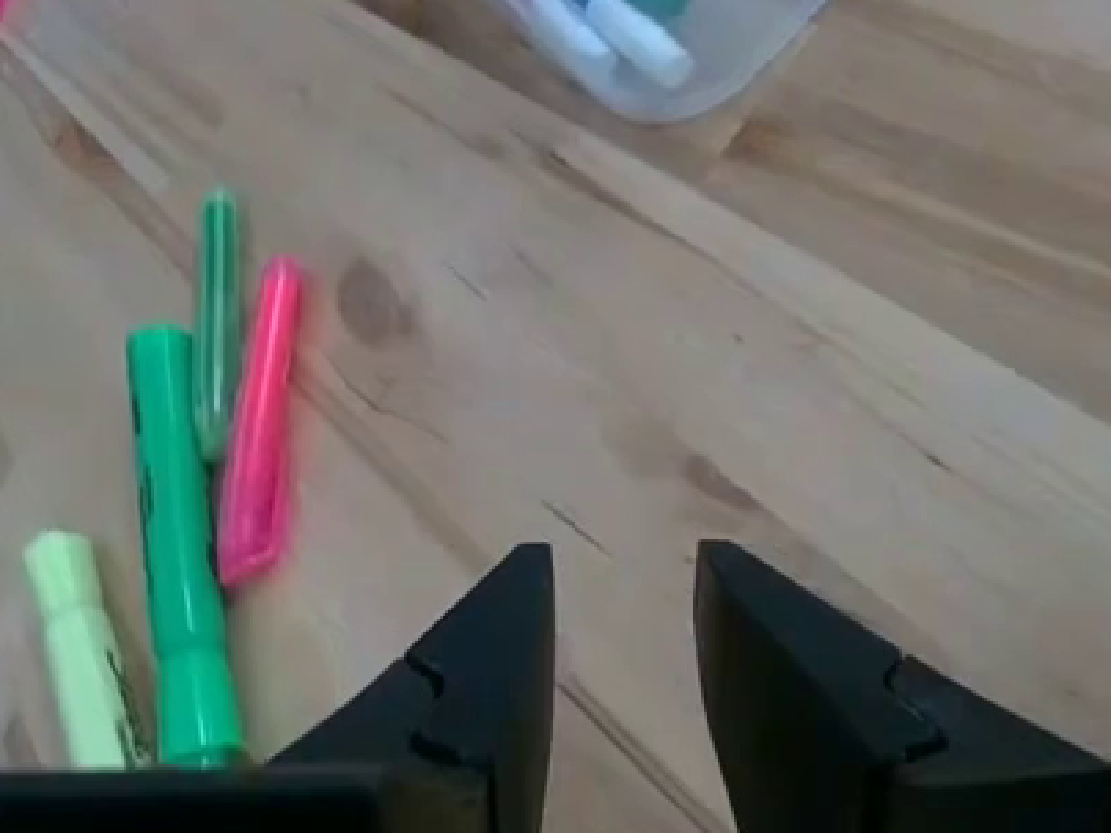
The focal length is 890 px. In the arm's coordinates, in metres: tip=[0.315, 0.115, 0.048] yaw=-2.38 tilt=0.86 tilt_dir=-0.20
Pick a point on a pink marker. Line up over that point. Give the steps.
Pink marker: pixel (251, 496)
Going straight down, the gripper lands at: (792, 615)
Gap right in the image ≈ -0.126 m
Gap up in the image ≈ 0.033 m
Image right, in the arm's axes = (cos(yaw), sin(yaw)) = (cos(-2.38), sin(-2.38)) = (-0.724, -0.690)
Image up, in the arm's axes = (-sin(yaw), cos(yaw)) = (0.690, -0.724)
Move = gap right × image right + gap up × image up = -0.126 × (-0.724, -0.690) + 0.033 × (0.690, -0.724) = (0.114, 0.063) m
Target = tip + move = (0.315, 0.115) + (0.114, 0.063) = (0.429, 0.178) m
Distance to move = √(0.114² + 0.063²) = 0.130 m
Already lined up (within 0.02 m)? 0.130 ≥ 0.02, so no
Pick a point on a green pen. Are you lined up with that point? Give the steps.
Green pen: pixel (221, 221)
Going straight down, the gripper lands at: (792, 615)
Gap right in the image ≈ -0.154 m
Gap up in the image ≈ 0.118 m
Image right, in the arm's axes = (cos(yaw), sin(yaw)) = (cos(-2.38), sin(-2.38)) = (-0.724, -0.690)
Image up, in the arm's axes = (-sin(yaw), cos(yaw)) = (0.690, -0.724)
Move = gap right × image right + gap up × image up = -0.154 × (-0.724, -0.690) + 0.118 × (0.690, -0.724) = (0.193, 0.021) m
Target = tip + move = (0.315, 0.115) + (0.193, 0.021) = (0.508, 0.136) m
Distance to move = √(0.193² + 0.021²) = 0.194 m
Lined up (within 0.02 m)? 0.194 ≥ 0.02, so no
